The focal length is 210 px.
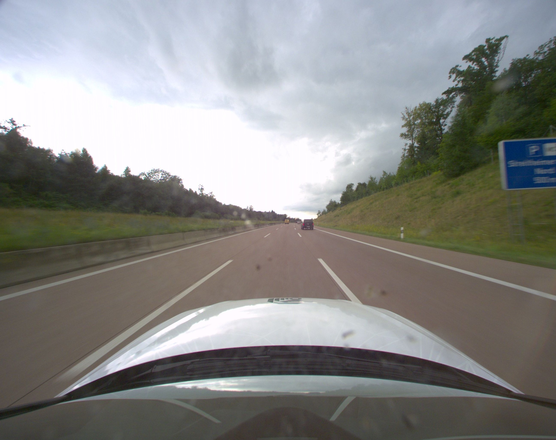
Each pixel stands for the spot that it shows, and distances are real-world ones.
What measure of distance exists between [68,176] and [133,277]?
62026 mm

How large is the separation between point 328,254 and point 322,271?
10.1 ft

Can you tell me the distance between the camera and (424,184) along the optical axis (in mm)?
37716

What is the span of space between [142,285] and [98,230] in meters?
6.52

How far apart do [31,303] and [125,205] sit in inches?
2656

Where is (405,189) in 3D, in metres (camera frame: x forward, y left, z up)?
(43.33, -25.69, 5.94)

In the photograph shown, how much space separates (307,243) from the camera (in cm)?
1338

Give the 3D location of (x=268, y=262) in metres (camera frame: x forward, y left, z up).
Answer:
(7.70, 0.49, -1.60)

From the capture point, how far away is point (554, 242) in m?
9.07

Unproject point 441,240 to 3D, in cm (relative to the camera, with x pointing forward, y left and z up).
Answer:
(1404, -1080, -143)

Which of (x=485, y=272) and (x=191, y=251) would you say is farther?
(x=191, y=251)

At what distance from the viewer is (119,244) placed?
8.71 metres

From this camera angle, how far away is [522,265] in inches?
262

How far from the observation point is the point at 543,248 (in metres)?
8.90

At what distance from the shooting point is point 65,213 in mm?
35532

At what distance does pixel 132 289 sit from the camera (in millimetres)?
4707

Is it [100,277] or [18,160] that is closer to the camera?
[100,277]

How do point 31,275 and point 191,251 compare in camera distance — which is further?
point 191,251

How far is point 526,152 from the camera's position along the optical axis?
10.4 metres

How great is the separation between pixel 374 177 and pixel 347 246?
55935 mm

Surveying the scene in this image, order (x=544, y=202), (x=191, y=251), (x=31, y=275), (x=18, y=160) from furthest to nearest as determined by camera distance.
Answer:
(x=18, y=160) → (x=544, y=202) → (x=191, y=251) → (x=31, y=275)

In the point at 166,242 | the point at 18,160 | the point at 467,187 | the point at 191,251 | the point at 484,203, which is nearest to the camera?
the point at 191,251

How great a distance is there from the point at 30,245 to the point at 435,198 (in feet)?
109
